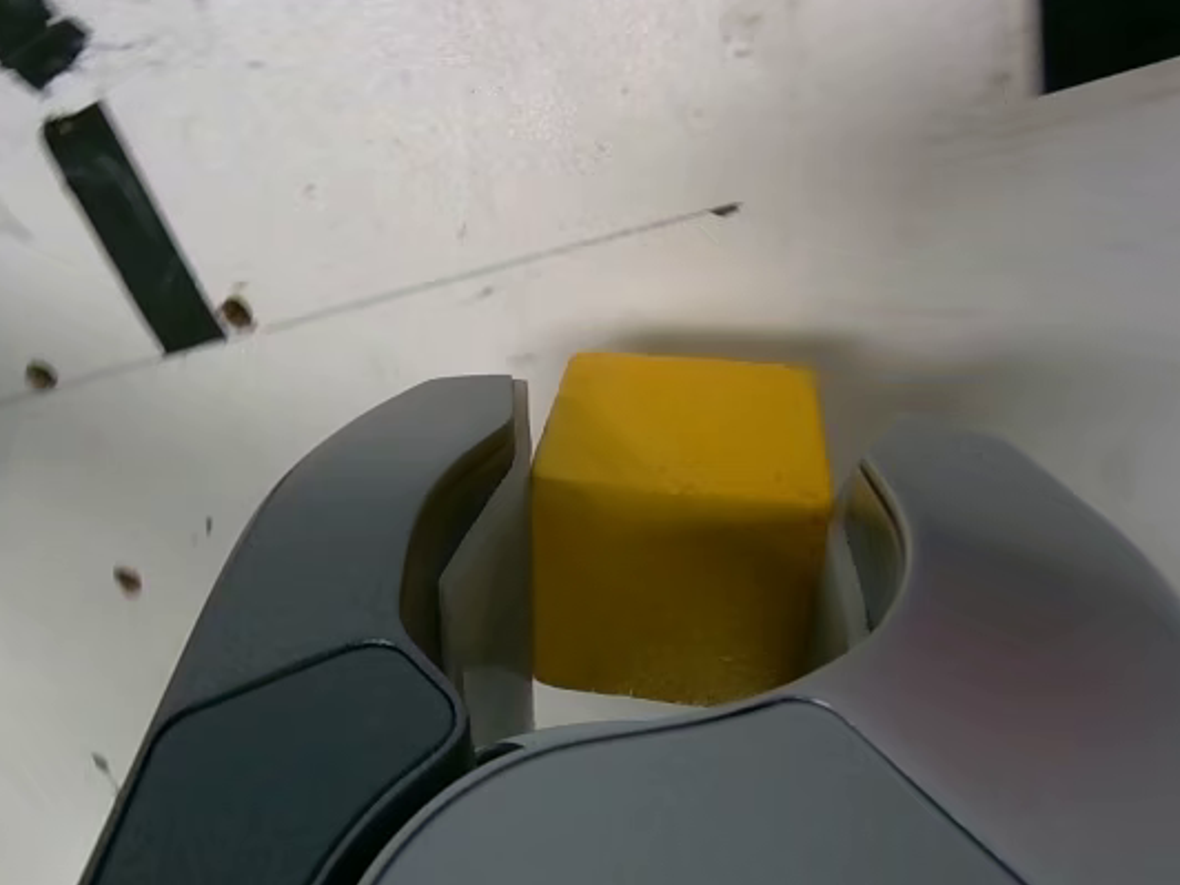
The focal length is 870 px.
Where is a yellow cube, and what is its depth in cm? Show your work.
Pixel: (682, 529)
Edge pixels: (532, 522), (825, 537)
Apparent size = sqrt((825 - 532)^2 + (537 - 522)^2) = 293 px
Physical size ≈ 3.5 cm
Distance = focal length * physical size / apparent size = 870 * 3.5 / 293 = 10.4 cm
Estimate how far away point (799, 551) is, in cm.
10.2
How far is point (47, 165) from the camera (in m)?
0.18
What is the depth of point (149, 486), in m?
0.22
